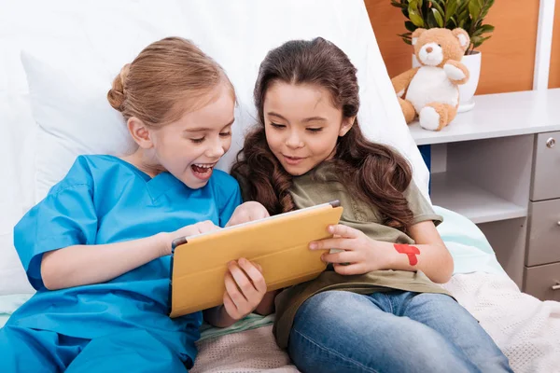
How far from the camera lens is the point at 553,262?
1.84 meters

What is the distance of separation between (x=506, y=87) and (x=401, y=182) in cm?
120

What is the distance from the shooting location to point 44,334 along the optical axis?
3.10 ft

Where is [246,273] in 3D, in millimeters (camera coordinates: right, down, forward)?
(-52, 137, 935)

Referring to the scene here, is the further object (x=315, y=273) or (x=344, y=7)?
(x=344, y=7)

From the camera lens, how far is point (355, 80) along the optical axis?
46.9 inches

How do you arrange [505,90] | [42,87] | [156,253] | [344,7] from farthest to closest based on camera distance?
[505,90] > [344,7] > [42,87] > [156,253]

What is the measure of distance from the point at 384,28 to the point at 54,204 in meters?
1.38

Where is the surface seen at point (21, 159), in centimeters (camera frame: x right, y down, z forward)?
(-55, -6, 126)

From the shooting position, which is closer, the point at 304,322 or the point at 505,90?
the point at 304,322

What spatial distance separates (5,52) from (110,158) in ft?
1.42

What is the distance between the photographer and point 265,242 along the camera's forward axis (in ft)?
2.94

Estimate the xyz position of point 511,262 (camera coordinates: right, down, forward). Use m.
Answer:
(0.73, 0.24, 1.88)

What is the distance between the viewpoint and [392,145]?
142cm

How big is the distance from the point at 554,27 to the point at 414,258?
1.49 meters

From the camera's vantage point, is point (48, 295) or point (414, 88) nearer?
point (48, 295)

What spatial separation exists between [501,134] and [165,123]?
1039mm

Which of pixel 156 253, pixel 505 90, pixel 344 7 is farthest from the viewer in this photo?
pixel 505 90

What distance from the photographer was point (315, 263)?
1017 mm

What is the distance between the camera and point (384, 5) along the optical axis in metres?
2.01

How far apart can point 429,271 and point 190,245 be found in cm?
54

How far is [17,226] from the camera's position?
3.33ft

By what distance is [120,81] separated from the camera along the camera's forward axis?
1.14 m
